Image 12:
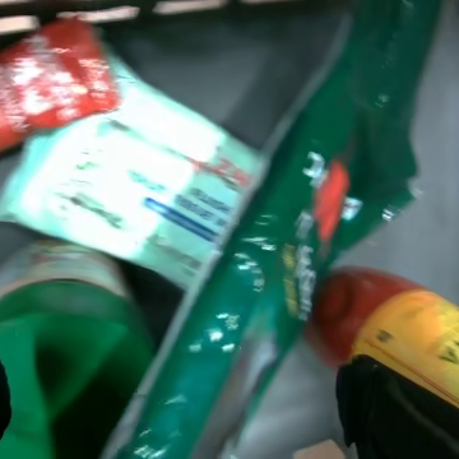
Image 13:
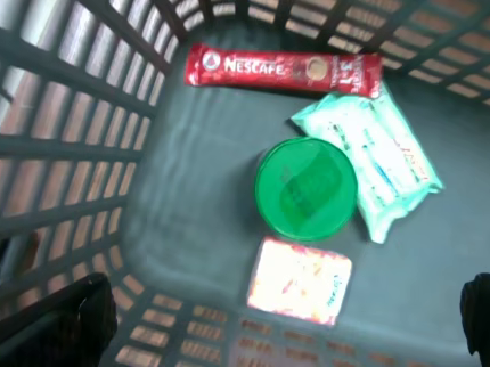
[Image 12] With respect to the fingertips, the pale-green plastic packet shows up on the left side of the frame.
